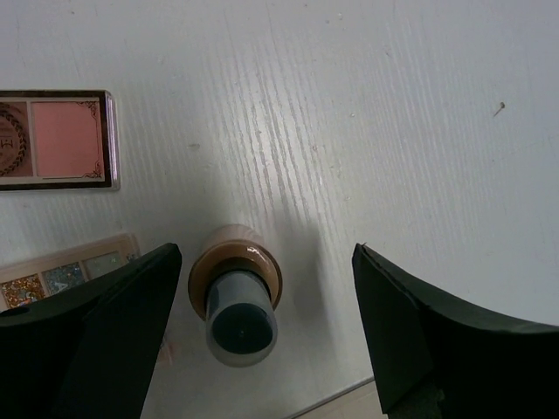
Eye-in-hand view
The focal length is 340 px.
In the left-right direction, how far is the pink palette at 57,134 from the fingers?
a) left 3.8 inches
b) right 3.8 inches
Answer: a)
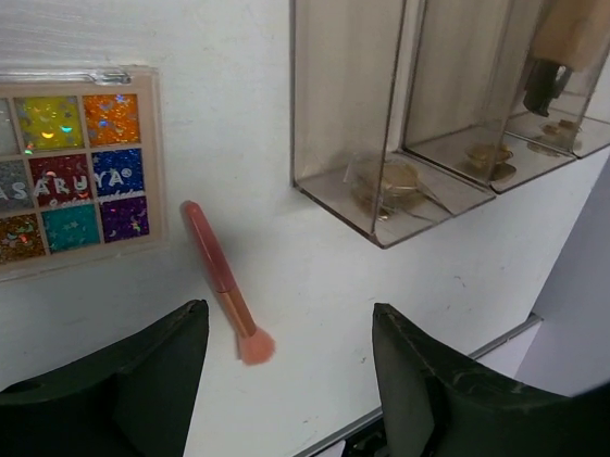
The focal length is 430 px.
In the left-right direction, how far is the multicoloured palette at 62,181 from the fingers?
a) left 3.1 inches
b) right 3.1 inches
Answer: a)
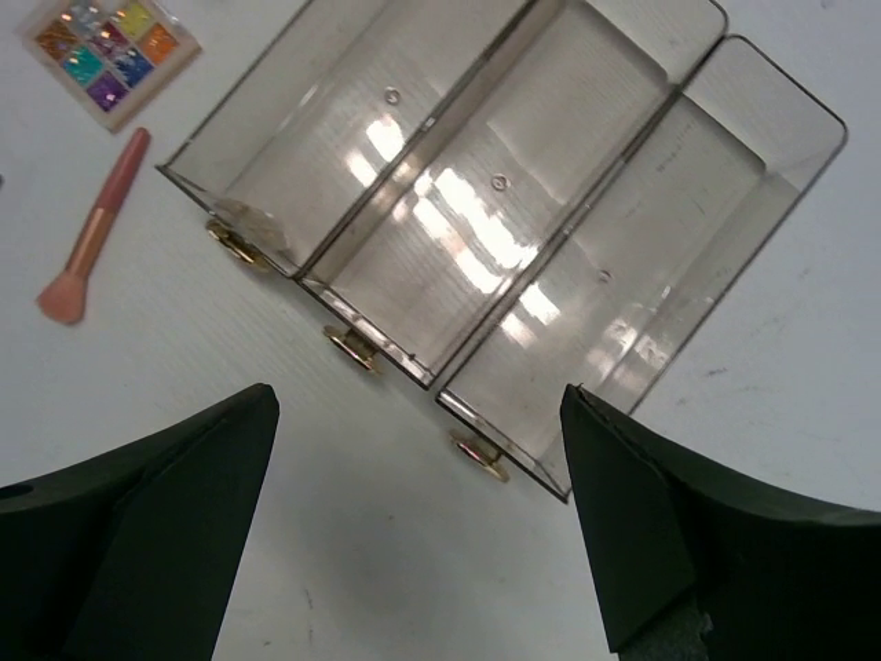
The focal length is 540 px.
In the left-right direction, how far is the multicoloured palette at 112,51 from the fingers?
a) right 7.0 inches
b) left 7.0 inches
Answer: b)
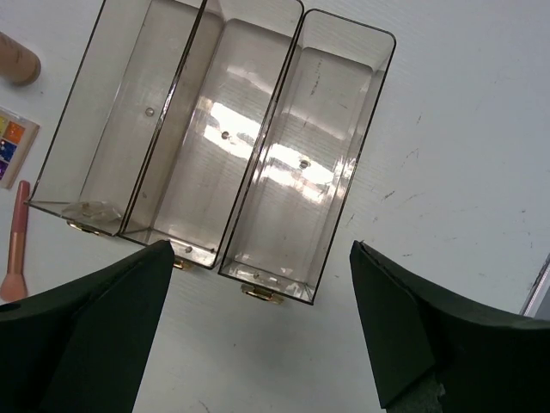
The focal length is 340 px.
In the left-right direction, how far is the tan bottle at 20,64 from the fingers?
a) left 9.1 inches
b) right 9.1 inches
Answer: a)
